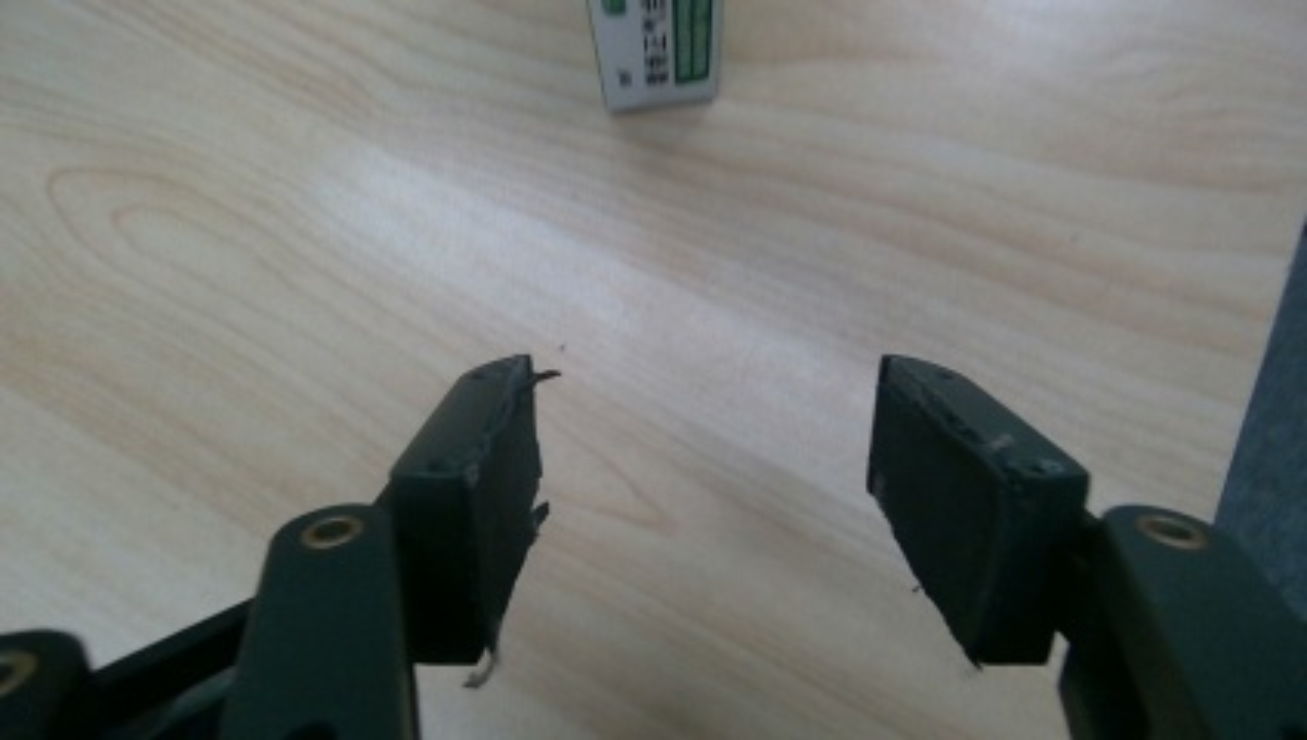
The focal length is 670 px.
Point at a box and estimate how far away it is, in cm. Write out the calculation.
Position in the image: (655, 53)
Edges: (596, 57), (716, 57)
Span in the image = 716 - 596 = 120 px
Actual span ≈ 2.7 cm
Depth = focal length × actual span / span in the image = 670 × 2.7 / 120 = 15.1 cm
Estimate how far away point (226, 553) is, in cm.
14.0
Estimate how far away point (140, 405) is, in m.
0.149
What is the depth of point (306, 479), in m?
0.144
